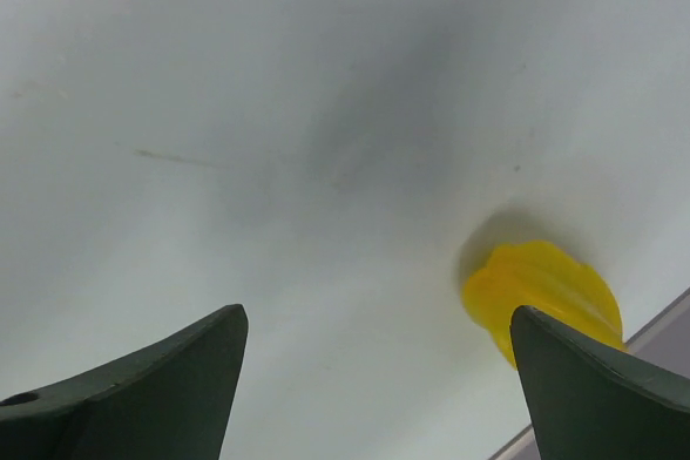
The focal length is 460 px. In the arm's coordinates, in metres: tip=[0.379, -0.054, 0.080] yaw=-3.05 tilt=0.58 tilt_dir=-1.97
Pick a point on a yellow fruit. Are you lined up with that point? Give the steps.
Yellow fruit: at (540, 291)
Going straight down, the gripper lands at: (326, 237)
Error right in the image ≈ 0.103 m
Error up in the image ≈ -0.033 m
Image right, in the arm's axes = (cos(yaw), sin(yaw)) = (cos(-3.05), sin(-3.05)) = (-0.996, -0.091)
Image up, in the arm's axes = (-sin(yaw), cos(yaw)) = (0.091, -0.996)
Move = error right × image right + error up × image up = 0.103 × (-0.996, -0.091) + (-0.033) × (0.091, -0.996) = (-0.106, 0.023) m
Goal = tip + move = (0.379, -0.054) + (-0.106, 0.023) = (0.273, -0.031) m
Distance to move = √((-0.106)² + 0.023²) = 0.108 m
Lined up (within 0.02 m)? 0.108 ≥ 0.02, so no
